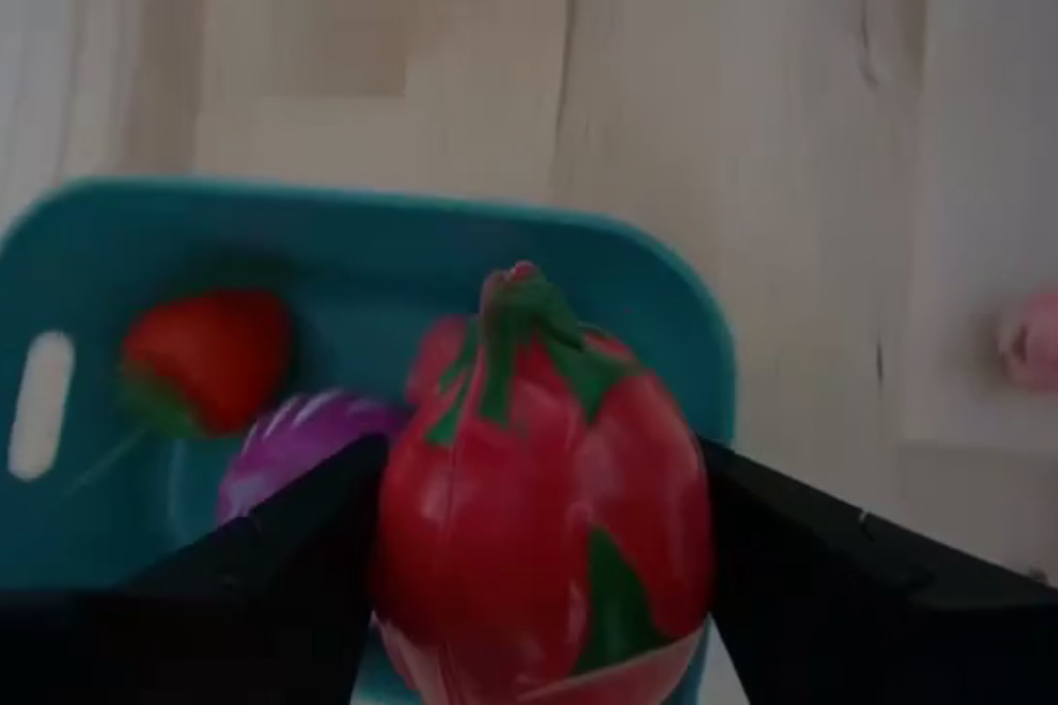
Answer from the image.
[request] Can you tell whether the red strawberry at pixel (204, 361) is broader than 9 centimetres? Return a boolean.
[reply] False
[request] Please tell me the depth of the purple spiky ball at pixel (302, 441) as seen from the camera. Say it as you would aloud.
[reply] Fourteen centimetres.
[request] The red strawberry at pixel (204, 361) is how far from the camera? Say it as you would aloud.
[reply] Fifteen centimetres.
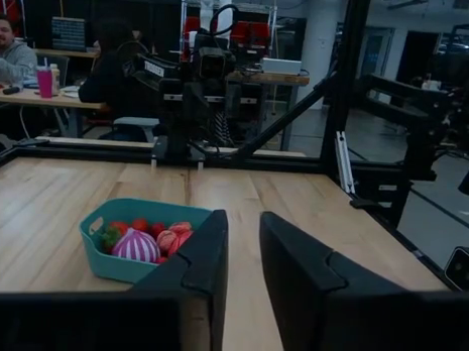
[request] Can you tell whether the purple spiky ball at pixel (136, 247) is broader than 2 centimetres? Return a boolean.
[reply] True
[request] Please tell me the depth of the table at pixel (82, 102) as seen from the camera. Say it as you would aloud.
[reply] Two hundred five centimetres.
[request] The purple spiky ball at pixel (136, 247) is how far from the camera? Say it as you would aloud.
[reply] Thirty-seven centimetres.
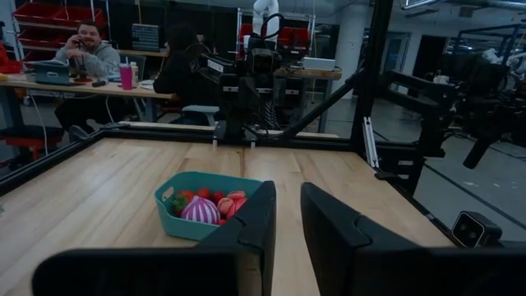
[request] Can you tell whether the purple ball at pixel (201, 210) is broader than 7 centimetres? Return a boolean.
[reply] False
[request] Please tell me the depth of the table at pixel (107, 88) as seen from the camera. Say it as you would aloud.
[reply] Two hundred nine centimetres.
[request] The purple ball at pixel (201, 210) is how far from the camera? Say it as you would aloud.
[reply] Thirty-seven centimetres.
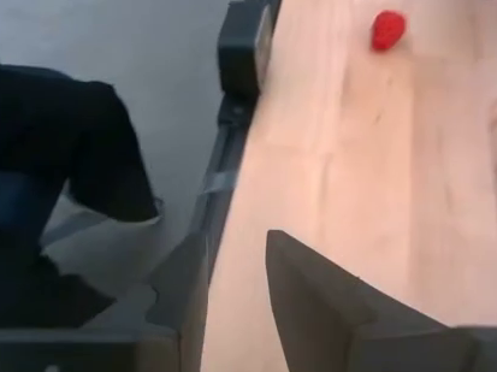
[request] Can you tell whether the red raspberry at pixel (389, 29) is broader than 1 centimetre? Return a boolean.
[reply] True
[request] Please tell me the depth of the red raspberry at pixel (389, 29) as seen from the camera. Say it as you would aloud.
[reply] Twenty-eight centimetres.
